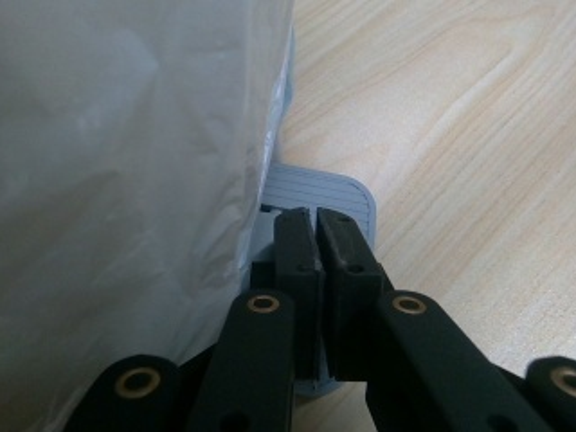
Input: For this image, is the camera closer to the spot at pixel 440,339 or not, when compared with the spot at pixel 530,213? Return a boolean.
Output: True
Input: Depth to the spot at pixel 452,254, please.
Output: Maybe 12.4 cm.
Input: Can you estimate how far the spot at pixel 299,89 is from the pedal near 328,191?
Output: They're about 6.7 cm apart.
Input: Which is closer to where the photo was taken from, the pedal near 328,191 or the spot at pixel 404,137?
Output: The pedal near 328,191 is closer to the camera.
Input: distance from the spot at pixel 452,254 to the spot at pixel 404,137?
Output: Just about 5.0 cm.
Input: How far into the scene is the spot at pixel 342,321, counting from the camera?
Output: Estimated at 7.5 cm.
Input: Guess how far the spot at pixel 297,94 is from the lens.
Output: The depth is 16.9 cm.
Input: What's the depth of the spot at pixel 299,89 in this frame?
Output: Approximately 17.1 cm.
